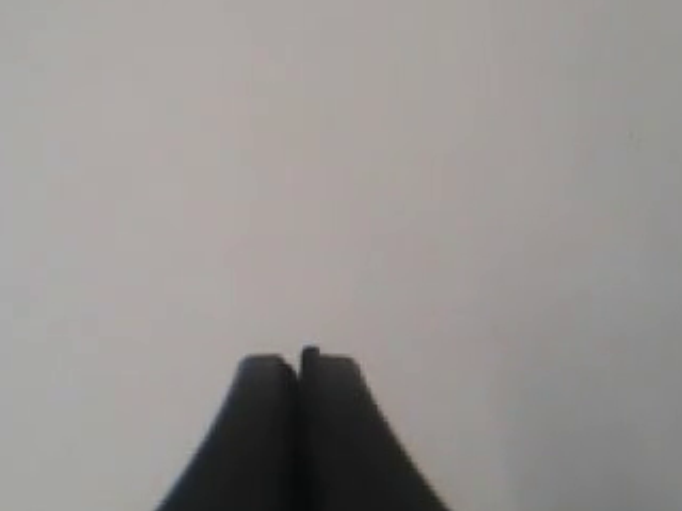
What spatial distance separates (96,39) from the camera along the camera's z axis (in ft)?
1.015

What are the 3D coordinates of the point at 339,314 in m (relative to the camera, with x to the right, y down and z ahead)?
(0.000, 0.013, 0.245)

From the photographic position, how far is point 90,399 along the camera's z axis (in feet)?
0.783

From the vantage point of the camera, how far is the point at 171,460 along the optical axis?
22.9 centimetres

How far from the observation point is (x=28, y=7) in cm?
32.2

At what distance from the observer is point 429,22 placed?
29.9 centimetres

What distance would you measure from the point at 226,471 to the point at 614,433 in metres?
0.149

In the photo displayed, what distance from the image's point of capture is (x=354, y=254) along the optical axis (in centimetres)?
25.4

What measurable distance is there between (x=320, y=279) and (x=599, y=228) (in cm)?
6.7

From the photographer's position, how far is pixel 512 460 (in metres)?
0.222

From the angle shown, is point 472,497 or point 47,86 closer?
point 472,497

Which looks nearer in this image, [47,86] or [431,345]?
[431,345]

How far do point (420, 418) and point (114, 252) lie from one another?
88 mm

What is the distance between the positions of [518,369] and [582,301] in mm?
23

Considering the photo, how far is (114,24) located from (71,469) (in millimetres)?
144

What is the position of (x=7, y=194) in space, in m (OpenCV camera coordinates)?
(-0.089, -0.016, 0.277)

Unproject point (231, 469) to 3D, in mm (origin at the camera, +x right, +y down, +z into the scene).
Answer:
(-9, 18, 91)

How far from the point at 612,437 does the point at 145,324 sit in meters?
0.106

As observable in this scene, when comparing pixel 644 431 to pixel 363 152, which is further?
pixel 363 152

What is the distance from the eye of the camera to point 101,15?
0.316 metres

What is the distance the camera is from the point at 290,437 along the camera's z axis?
9.7cm
